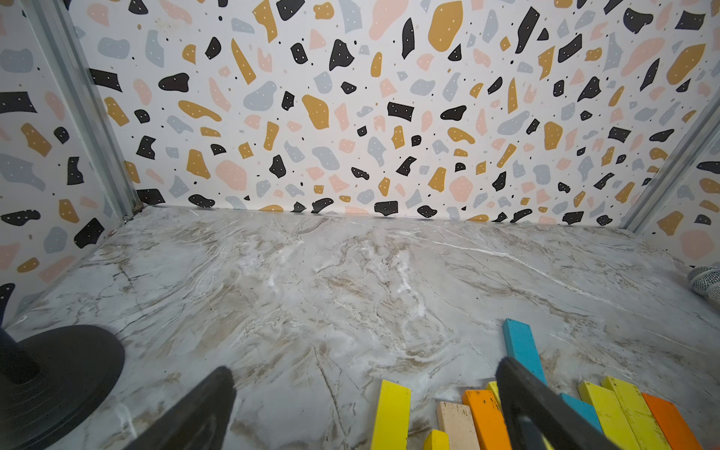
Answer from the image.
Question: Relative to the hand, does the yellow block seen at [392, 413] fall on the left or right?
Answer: Right, I think.

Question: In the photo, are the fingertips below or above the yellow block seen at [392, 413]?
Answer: In the photo, the fingertips are above the yellow block seen at [392, 413].

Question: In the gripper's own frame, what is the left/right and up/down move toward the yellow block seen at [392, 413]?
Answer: The gripper should go 3.3 centimeters right and 15.3 centimeters down.

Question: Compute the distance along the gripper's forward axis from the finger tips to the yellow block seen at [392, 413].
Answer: 7.5 centimeters forward.

